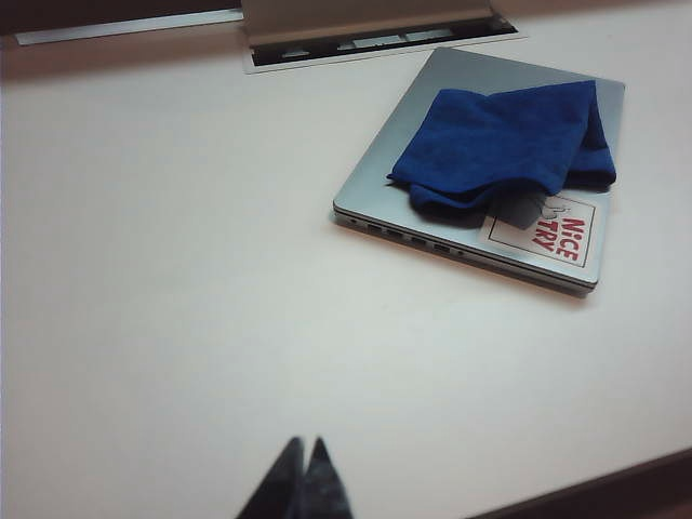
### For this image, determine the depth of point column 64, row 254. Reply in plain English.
Point column 64, row 254 has a depth from the camera of 17.0 inches.

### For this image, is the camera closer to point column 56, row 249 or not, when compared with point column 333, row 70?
Yep

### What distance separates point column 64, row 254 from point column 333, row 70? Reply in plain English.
Straight-line distance, point column 64, row 254 to point column 333, row 70: 15.3 inches.

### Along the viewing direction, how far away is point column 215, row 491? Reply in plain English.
Along the camera's viewing axis, point column 215, row 491 is 11.9 inches out.

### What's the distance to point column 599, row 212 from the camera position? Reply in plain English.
The estimated depth of point column 599, row 212 from the camera is 17.0 inches.

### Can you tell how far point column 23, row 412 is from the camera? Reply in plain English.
Relative to the camera, point column 23, row 412 sits at a depth of 13.3 inches.

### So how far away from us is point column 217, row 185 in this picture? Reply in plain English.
The z-distance from the camera to point column 217, row 185 is 19.3 inches.

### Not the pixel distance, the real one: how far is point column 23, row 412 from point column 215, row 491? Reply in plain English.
distance from point column 23, row 412 to point column 215, row 491 is roughly 6.0 inches

